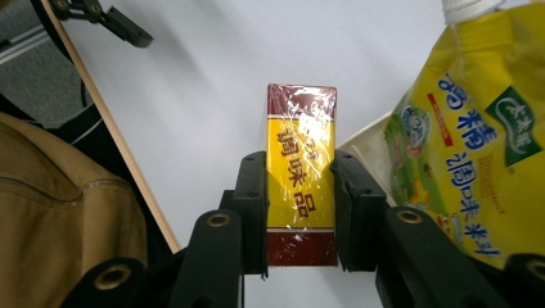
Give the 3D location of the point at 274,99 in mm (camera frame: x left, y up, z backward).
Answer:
(-1, 21, -105)

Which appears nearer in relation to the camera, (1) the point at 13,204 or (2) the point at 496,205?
(2) the point at 496,205

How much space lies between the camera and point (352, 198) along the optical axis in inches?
3.02

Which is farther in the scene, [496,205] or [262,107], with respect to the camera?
[262,107]

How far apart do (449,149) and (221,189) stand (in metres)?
0.215

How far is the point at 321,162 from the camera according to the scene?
0.103m

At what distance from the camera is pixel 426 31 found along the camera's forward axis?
0.343 m

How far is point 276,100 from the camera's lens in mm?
105

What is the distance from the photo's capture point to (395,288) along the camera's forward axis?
0.216 feet

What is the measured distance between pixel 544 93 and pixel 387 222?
0.095 meters

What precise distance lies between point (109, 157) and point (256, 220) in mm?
408

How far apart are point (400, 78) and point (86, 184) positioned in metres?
0.396

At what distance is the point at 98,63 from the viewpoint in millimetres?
352

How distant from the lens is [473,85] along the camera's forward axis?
13.6 cm

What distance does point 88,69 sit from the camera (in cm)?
35.0

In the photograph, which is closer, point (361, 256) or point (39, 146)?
point (361, 256)

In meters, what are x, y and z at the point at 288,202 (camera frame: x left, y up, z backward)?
(-0.006, -0.017, -0.100)

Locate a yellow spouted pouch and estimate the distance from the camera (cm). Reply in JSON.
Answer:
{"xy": [474, 148], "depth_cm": 15.1}
